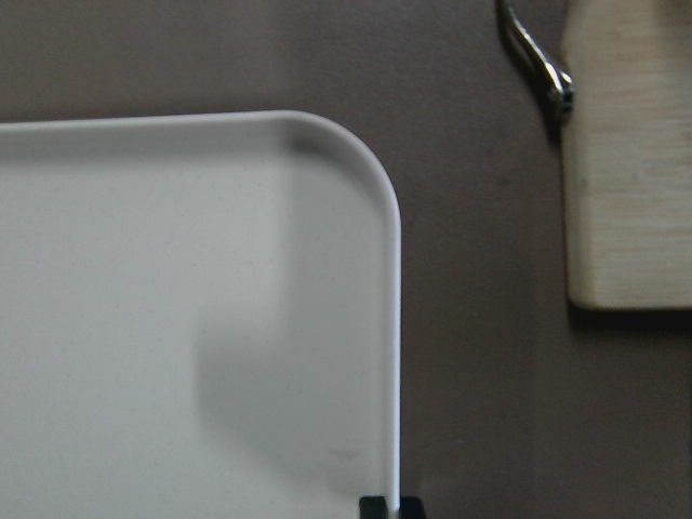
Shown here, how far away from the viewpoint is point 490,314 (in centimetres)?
16.6

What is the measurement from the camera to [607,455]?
163 millimetres

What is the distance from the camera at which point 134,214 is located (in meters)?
0.175

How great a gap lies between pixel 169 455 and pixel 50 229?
9.1cm

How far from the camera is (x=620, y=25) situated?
144 mm

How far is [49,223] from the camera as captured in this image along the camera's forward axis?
17.9 cm

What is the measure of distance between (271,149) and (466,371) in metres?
0.099

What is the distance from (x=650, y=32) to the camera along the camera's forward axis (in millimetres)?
143

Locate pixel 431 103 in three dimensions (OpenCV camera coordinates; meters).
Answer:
(0.028, -0.052, 0.167)

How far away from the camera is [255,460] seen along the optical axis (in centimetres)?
17.1

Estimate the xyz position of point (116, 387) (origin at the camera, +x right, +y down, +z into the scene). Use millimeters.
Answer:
(-81, 46, 176)

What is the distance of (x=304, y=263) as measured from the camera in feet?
0.552

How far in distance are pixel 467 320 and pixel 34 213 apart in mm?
158

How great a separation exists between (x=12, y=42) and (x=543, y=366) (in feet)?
0.727

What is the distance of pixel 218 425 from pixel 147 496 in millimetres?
37

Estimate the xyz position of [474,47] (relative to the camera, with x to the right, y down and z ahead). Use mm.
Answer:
(42, -69, 164)

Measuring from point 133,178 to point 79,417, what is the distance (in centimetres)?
8.7

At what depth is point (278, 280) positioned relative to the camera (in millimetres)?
169
